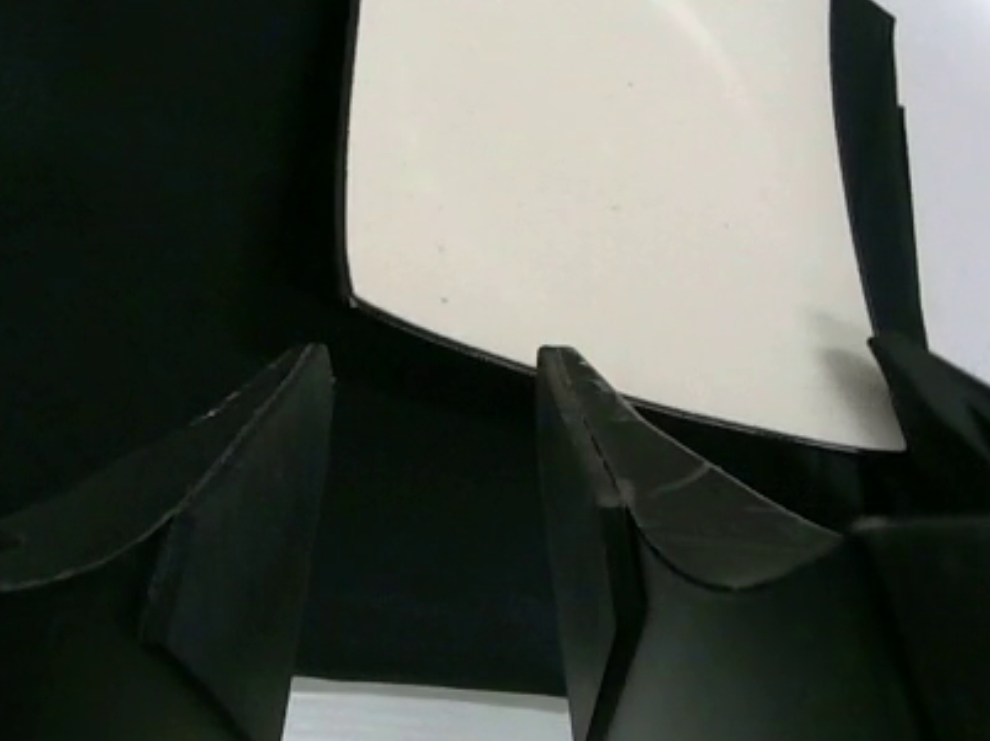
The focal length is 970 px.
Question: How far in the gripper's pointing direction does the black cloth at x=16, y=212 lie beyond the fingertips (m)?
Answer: Around 0.062 m

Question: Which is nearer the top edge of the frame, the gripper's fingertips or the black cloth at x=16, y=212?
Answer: The black cloth at x=16, y=212

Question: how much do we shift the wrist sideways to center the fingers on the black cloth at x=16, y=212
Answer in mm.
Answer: Left by 98 mm

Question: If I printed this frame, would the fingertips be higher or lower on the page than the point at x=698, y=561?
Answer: Higher

